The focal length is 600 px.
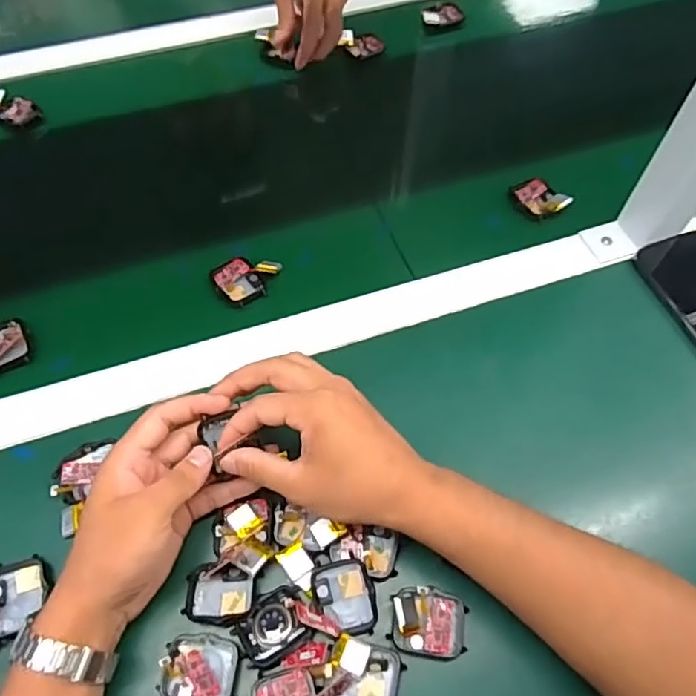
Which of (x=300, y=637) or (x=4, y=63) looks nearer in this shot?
(x=300, y=637)

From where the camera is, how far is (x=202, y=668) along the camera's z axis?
356mm

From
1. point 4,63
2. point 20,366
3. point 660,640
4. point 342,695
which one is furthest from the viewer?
point 4,63

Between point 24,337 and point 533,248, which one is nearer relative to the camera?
point 24,337

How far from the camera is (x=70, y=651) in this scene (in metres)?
0.317

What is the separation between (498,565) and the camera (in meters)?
0.338

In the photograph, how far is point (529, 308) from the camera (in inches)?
19.31

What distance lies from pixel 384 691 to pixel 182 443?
0.196 m

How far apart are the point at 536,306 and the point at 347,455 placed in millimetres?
235

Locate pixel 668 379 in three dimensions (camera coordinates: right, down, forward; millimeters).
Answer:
(247, 24, 458)

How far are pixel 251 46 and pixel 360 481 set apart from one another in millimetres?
525

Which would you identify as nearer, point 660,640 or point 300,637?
point 660,640

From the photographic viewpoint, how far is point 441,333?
48.7 centimetres

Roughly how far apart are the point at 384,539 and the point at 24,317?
33.3cm

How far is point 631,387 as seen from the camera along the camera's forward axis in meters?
0.454

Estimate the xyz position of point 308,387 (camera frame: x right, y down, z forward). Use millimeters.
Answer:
(-24, 24, 360)

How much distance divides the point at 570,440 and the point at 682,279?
0.181 m

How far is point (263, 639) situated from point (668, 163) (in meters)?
0.454

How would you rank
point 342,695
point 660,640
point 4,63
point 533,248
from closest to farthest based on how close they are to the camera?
point 660,640 < point 342,695 < point 533,248 < point 4,63

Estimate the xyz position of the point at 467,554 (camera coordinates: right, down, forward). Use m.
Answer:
(0.069, 0.119, 0.342)

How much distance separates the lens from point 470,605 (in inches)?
14.88

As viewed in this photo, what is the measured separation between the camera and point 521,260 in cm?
52.1

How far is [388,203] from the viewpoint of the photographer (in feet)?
1.829
